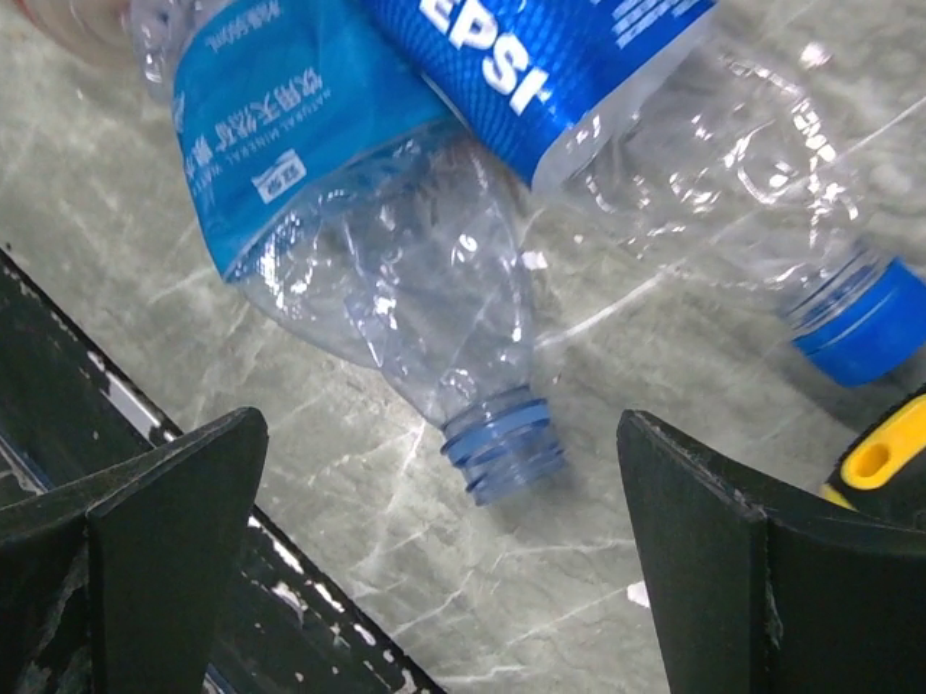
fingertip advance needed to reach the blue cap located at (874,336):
1.1 cm
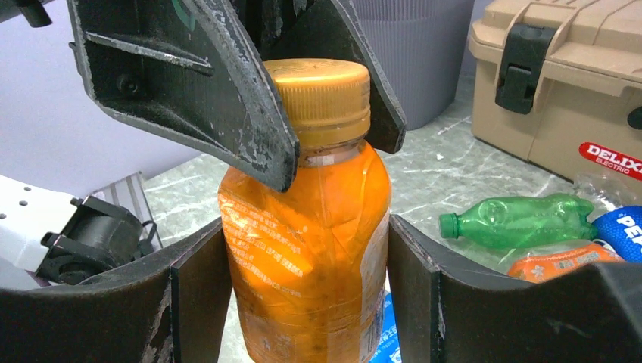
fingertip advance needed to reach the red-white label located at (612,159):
19.0 cm
